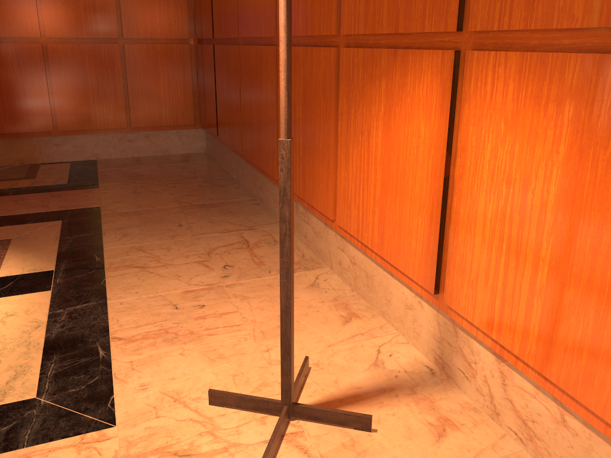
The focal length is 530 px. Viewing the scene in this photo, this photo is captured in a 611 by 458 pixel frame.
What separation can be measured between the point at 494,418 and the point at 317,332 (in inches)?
28.0

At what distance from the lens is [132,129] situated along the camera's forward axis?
5005mm

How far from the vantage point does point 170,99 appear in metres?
5.04

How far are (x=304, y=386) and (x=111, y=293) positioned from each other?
1073 millimetres

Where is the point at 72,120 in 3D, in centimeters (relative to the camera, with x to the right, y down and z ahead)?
(-210, -79, 477)

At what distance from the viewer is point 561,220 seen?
1184 mm

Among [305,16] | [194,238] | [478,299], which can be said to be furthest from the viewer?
[194,238]

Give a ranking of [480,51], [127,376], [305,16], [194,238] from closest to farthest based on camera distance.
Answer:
[480,51], [127,376], [305,16], [194,238]

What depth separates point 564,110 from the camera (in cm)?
114

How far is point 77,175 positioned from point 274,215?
6.53 ft

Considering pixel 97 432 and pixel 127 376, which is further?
pixel 127 376

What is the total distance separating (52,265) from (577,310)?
2363 millimetres

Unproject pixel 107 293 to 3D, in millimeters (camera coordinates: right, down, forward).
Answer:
(-876, 379, 2335)

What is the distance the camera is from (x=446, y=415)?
158cm

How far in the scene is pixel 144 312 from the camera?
85.4 inches

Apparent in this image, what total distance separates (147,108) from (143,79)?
0.26 m

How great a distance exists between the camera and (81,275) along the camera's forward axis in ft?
8.25

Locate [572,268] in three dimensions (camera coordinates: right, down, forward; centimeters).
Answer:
(59, 13, 117)

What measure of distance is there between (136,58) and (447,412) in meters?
4.27

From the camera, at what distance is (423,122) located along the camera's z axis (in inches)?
64.8

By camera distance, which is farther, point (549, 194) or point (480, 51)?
point (480, 51)

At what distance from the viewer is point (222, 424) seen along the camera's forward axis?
1.54 meters

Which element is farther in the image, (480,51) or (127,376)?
(127,376)
